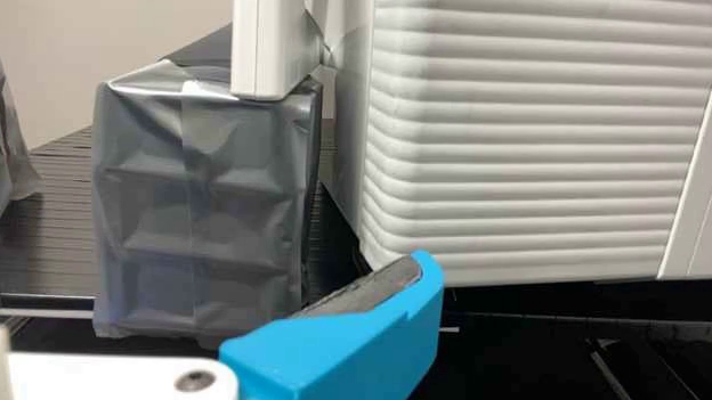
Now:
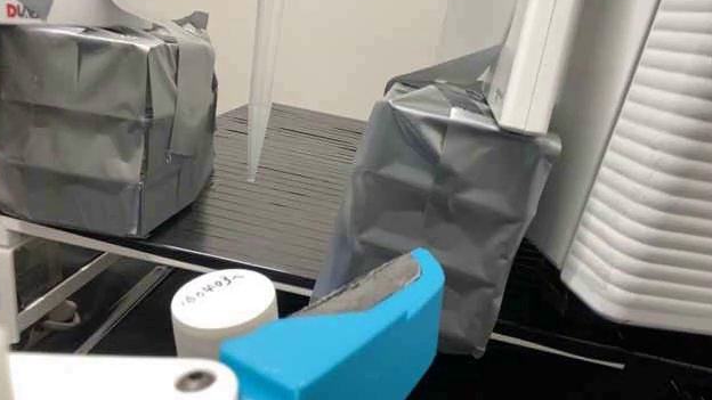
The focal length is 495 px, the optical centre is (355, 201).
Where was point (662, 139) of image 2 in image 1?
[396, 84]
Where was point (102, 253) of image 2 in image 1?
out of view
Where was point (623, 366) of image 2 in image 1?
[458, 329]
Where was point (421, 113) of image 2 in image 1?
[149, 92]
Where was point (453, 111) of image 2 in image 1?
[186, 84]
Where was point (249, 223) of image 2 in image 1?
[56, 248]
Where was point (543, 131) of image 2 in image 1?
[279, 94]
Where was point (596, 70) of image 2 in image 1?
[356, 22]
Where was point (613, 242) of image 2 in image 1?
[381, 203]
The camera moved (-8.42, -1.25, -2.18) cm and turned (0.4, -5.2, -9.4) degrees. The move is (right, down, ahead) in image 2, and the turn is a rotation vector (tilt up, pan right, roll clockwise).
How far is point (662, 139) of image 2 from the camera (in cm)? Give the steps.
In image 1: (396, 84)
Lens distortion: small
With the camera's turn undone = (396, 84) rotated by (-0.4, 5.2, 9.4) degrees = (460, 98)
Parallax in x = 460 - 662 = -202 px
Pixels from centre = 460 - 355 = 105 px
Depth = (focal length · move right - pixels from centre · move ahead) / parallax = (495 · (-8.42) - 105 · (-2.18)) / (-202) = (-4167.9 - (-228.9)) / (-202) = -3939 / (-202) = 19.5 cm
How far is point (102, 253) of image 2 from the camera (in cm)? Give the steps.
In image 1: out of view, so can't triangulate
Depth by eye ≈ 43.5 cm
